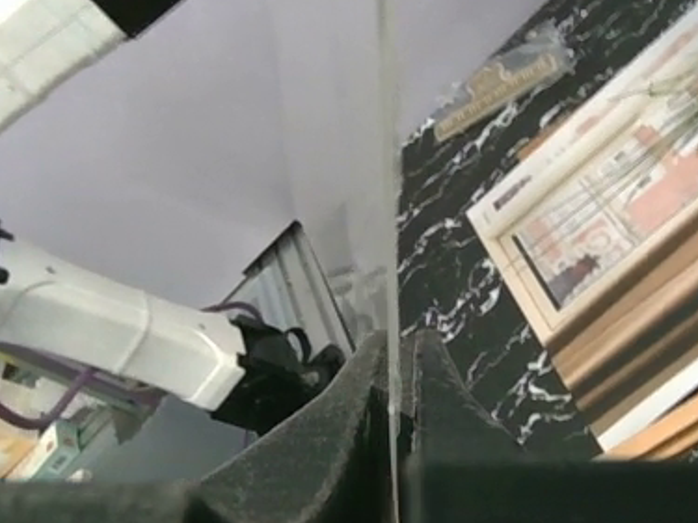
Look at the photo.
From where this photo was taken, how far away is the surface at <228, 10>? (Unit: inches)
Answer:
approx. 32.0 inches
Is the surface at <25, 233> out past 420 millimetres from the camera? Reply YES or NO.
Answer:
YES
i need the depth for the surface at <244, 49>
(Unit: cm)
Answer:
approx. 84.1 centimetres
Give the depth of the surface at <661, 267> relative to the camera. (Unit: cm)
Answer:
approx. 58.1 centimetres
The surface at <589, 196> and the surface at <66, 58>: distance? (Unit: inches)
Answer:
approx. 16.4 inches
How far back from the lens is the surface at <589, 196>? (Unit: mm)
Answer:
approx. 667 millimetres
